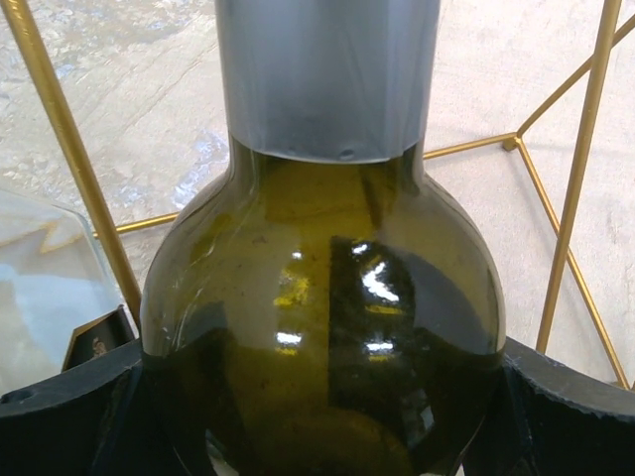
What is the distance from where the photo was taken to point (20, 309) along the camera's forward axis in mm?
251

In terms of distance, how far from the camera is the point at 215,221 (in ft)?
0.260

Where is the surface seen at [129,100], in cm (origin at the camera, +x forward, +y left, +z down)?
(29.7, 12.6, -9.2)

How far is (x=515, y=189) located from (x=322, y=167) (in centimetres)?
28.5

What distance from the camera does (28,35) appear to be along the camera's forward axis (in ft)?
0.322

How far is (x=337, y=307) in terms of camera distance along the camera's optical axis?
69mm

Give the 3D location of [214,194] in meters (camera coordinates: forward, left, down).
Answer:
(0.085, 0.020, -0.008)

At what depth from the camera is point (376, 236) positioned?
0.237 ft

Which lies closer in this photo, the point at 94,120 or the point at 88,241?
the point at 88,241

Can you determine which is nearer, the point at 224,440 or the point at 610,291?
the point at 224,440

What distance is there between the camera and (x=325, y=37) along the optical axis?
2.43 inches

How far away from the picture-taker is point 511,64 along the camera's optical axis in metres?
0.348

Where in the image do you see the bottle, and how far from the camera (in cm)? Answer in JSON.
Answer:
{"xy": [322, 298], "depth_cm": 6.9}

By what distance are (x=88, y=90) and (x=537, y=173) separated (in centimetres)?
32.7

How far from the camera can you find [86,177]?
114mm

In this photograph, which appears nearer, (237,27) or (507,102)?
(237,27)

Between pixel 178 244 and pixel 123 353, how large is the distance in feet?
0.115
